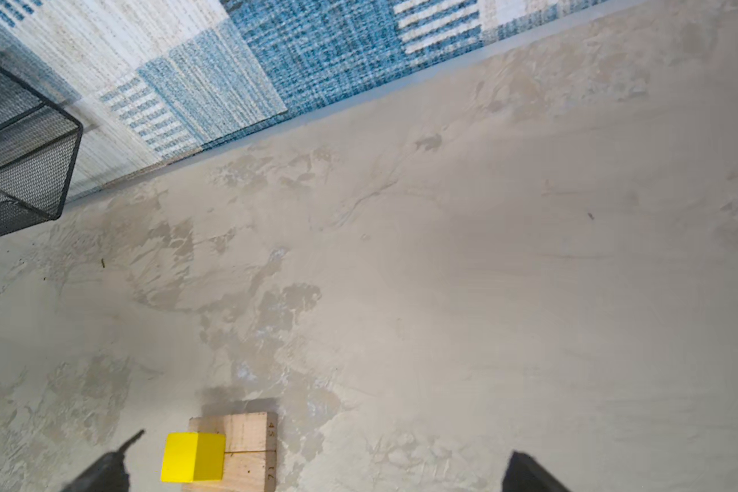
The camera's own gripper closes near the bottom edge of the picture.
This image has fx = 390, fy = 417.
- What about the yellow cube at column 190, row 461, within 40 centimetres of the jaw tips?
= Yes
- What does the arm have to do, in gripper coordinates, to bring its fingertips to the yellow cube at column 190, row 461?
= 8.2 centimetres to the left / 14.4 centimetres down / 11.6 centimetres forward
